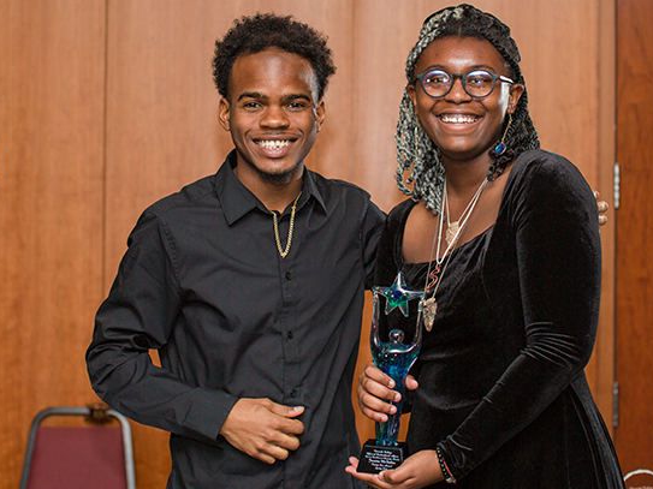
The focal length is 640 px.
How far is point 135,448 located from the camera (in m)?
2.67

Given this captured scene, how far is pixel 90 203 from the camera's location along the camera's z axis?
2679 millimetres

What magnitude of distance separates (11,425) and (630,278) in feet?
8.50

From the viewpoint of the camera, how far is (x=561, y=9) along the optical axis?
8.04 feet

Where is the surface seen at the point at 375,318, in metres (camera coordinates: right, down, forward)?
(0.10, 0.15, 1.31)

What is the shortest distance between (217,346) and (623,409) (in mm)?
1766

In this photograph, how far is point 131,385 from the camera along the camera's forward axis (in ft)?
5.01

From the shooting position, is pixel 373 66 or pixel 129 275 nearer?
pixel 129 275

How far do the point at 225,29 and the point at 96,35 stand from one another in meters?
0.52

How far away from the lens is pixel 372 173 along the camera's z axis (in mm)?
2563

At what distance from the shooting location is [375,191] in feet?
8.41

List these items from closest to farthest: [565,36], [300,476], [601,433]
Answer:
[601,433]
[300,476]
[565,36]

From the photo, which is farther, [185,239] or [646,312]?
[646,312]

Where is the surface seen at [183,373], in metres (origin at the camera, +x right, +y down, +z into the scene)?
(-0.35, 0.32, 1.63)

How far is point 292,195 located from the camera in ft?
5.54

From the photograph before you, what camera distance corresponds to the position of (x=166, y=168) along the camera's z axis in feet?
8.64

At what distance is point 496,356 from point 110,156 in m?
1.97

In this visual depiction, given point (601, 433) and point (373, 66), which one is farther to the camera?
point (373, 66)

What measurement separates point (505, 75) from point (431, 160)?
293 millimetres

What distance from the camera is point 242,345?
1558 mm

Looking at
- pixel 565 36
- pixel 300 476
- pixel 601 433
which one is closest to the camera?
pixel 601 433

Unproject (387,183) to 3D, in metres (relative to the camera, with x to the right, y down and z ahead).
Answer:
(0.25, -0.25, 2.56)

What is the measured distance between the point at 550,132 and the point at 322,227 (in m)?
1.27
